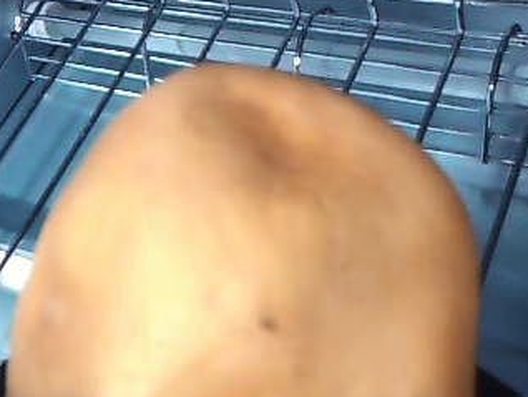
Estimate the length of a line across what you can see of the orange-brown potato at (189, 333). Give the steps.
Physical span ≈ 5.4 cm
Endpoints: (15, 333), (474, 333)
Span in the image = 474 - 15 = 459 px
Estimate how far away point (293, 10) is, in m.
0.311
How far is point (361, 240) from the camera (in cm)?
8.1
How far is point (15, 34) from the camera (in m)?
0.318
